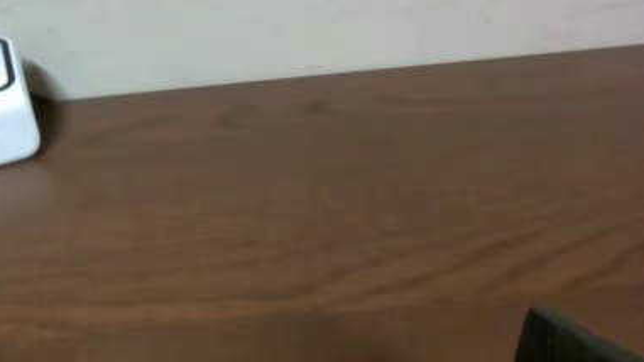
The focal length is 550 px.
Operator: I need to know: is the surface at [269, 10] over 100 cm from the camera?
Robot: No.
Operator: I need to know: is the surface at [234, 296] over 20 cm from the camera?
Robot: Yes.
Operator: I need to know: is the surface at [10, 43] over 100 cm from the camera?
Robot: No.
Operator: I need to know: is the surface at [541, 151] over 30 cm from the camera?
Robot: Yes.
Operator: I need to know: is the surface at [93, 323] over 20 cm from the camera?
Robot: Yes.
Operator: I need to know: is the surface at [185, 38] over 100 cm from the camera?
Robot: No.
